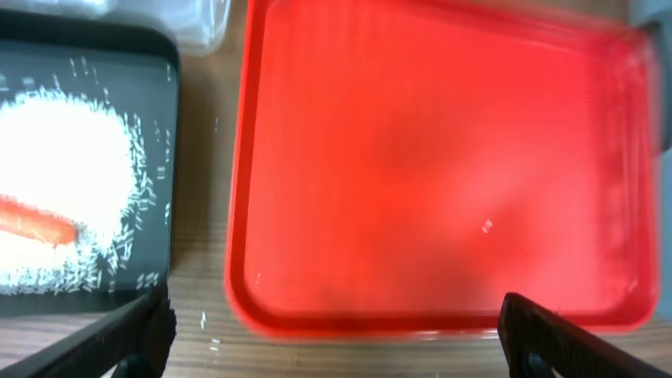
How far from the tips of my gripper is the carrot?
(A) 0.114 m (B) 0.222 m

B

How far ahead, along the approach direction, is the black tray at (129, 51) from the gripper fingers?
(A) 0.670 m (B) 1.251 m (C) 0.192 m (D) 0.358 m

C

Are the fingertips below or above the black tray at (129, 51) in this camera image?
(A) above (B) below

B

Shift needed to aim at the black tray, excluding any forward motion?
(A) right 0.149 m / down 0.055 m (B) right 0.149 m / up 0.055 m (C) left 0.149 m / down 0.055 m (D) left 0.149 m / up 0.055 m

D

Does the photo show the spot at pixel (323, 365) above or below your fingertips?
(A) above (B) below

B

